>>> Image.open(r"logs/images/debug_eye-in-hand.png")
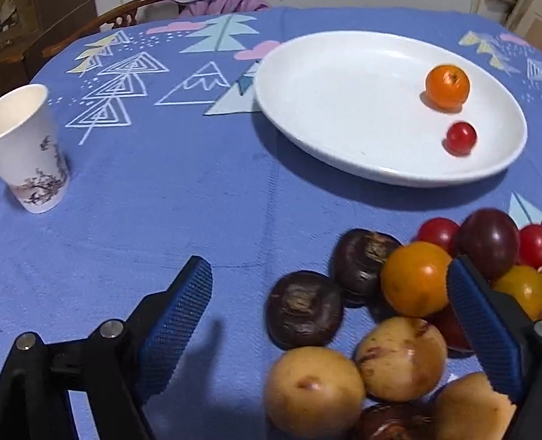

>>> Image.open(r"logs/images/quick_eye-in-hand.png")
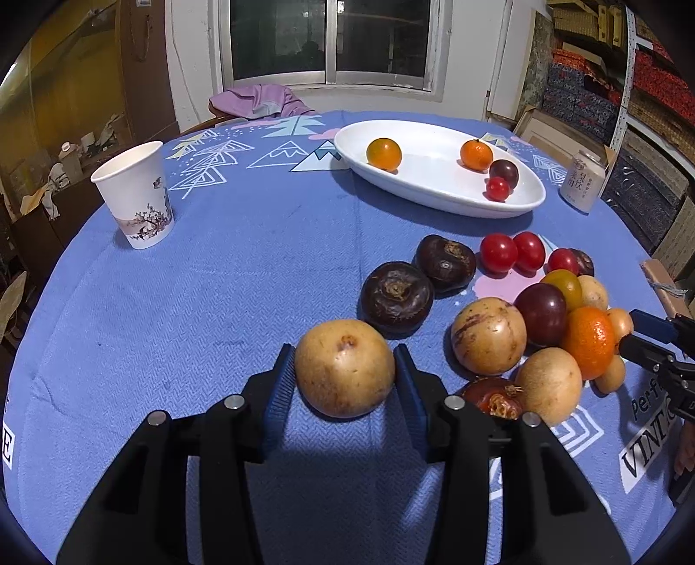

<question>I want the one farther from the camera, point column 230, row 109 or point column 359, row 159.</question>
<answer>point column 230, row 109</answer>
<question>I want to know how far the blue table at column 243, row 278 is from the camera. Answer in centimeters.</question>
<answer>17.5 cm</answer>
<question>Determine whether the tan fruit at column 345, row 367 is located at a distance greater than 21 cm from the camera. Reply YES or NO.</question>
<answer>NO</answer>
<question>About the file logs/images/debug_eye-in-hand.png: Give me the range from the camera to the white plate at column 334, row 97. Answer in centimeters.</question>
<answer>30.2 cm</answer>
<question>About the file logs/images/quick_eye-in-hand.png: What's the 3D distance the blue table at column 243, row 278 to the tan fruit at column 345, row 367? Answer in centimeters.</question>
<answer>10.9 cm</answer>
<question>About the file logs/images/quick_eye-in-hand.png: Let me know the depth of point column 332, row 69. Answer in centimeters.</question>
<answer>104.1 cm</answer>
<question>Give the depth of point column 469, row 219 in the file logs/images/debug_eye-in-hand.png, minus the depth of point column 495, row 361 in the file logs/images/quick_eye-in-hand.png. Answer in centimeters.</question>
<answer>4.5 cm</answer>
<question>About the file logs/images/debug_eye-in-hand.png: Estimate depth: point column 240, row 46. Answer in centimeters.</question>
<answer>39.4 cm</answer>
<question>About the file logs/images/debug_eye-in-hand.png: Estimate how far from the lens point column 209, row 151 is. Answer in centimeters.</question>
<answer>27.1 cm</answer>
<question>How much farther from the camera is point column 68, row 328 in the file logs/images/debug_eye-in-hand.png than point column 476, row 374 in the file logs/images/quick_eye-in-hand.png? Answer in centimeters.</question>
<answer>4.5 cm</answer>
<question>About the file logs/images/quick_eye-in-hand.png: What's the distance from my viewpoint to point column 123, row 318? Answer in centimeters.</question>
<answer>14.4 cm</answer>
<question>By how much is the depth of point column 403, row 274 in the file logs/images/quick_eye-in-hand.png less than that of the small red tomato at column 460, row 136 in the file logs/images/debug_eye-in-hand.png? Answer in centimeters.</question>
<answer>8.1 cm</answer>
